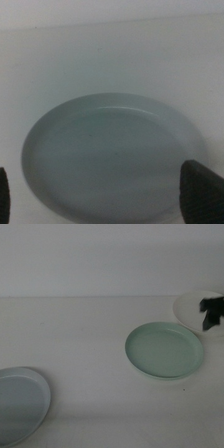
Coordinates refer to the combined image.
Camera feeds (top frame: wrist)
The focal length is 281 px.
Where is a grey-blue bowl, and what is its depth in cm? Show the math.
Position in the image: (106, 149)
Edge pixels: (22, 158), (207, 158)
Apparent span = 207 - 22 = 185 px
True span ~ 19.3 cm
Distance = focal length * true span / apparent span = 281 * 19.3 / 185 = 29.3 cm
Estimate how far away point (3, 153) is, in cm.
31.6
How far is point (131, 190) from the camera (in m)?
0.268
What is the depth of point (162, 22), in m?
0.604
